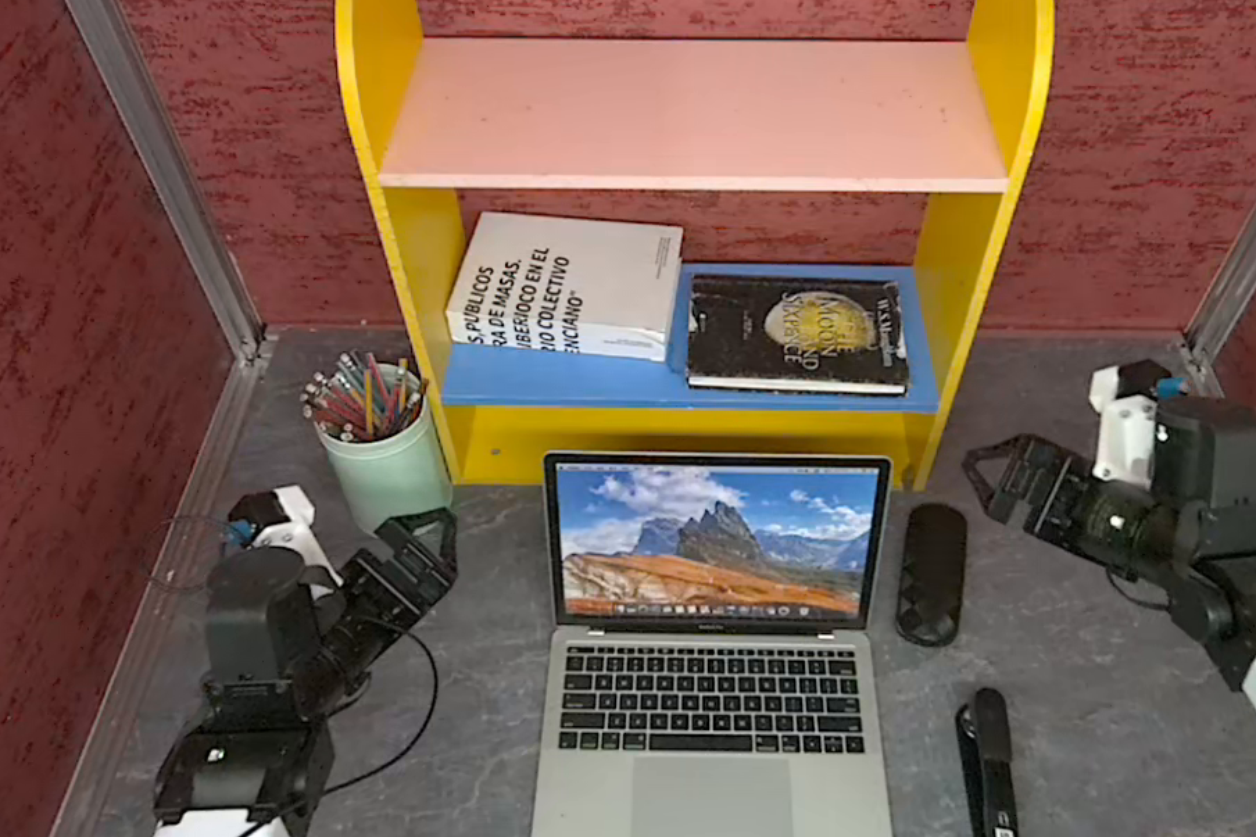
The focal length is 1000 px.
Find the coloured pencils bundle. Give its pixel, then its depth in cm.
(364, 397), 96.8 cm
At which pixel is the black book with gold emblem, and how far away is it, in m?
(797, 336), 1.009 m
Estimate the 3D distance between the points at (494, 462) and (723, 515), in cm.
30.9
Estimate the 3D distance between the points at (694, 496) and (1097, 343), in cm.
63.0
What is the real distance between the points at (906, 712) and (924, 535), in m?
0.19
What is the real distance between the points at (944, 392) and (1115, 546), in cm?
31.5
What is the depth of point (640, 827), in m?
0.85
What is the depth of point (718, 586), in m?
0.94
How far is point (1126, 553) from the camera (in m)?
0.67
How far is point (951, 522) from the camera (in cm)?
104.7
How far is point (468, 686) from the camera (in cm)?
94.3
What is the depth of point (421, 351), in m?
0.93
